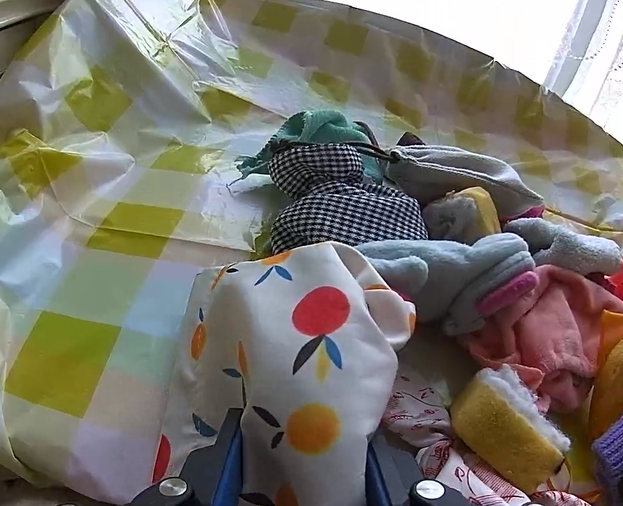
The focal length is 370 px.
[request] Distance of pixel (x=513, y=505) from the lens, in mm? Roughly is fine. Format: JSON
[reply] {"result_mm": 98}
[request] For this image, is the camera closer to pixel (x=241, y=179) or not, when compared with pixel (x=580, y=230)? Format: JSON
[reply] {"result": true}
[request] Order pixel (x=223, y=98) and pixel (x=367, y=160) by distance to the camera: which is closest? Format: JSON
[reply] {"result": "pixel (x=367, y=160)"}
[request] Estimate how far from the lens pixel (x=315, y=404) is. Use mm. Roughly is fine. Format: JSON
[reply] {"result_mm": 90}
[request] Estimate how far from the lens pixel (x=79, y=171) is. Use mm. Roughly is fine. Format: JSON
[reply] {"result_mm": 230}
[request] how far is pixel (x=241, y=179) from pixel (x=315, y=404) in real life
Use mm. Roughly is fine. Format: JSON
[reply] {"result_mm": 247}
